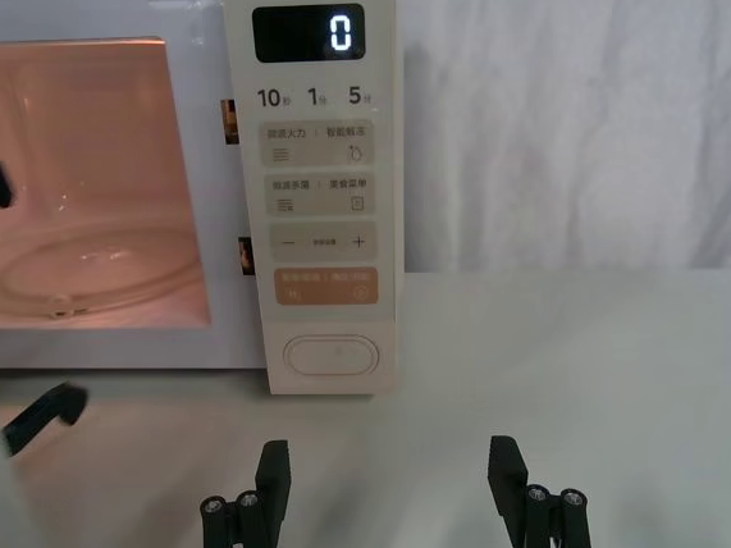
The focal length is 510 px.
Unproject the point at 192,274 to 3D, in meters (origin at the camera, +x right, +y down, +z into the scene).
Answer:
(-0.139, 0.001, 0.406)

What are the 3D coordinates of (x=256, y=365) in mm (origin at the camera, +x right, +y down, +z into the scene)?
(-73, 62, 338)

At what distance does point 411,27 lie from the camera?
52.9 cm

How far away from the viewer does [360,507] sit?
0.822ft

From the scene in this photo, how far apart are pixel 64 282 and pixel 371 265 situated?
0.27 meters

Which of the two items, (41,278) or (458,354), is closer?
(458,354)

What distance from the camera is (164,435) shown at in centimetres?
30.2

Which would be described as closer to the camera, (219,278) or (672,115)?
(219,278)

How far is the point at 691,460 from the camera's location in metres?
0.28

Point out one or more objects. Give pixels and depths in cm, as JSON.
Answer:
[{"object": "orange key", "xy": [328, 287], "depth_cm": 28.6}]

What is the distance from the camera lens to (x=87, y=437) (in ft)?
0.99

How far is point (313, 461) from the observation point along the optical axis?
28.1cm

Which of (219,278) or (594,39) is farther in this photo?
(594,39)

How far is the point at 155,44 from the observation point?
26.0cm

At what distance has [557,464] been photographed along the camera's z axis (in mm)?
276

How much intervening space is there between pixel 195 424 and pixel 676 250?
0.57 m

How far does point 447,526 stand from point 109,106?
52.2cm

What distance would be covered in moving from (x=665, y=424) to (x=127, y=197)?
562 millimetres
